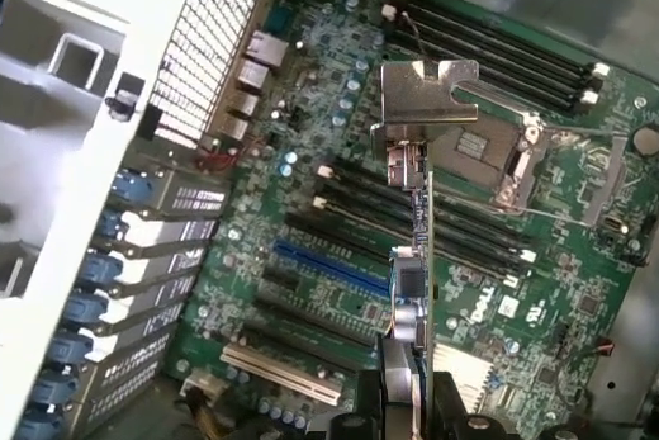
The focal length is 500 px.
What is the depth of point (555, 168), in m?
0.346
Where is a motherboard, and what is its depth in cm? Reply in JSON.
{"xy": [289, 331], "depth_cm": 35.1}
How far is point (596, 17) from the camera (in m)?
0.302
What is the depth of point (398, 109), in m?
0.128
